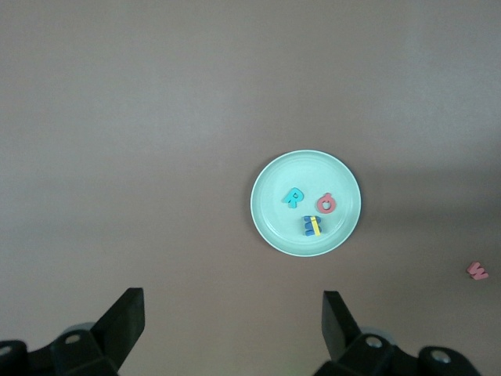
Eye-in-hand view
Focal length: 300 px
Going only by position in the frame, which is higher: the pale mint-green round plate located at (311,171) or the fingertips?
the pale mint-green round plate located at (311,171)
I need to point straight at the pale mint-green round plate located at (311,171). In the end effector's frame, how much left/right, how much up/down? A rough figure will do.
right 12 cm / up 6 cm
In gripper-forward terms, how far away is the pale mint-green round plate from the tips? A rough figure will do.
41 cm
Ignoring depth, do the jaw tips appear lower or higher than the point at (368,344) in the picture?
higher
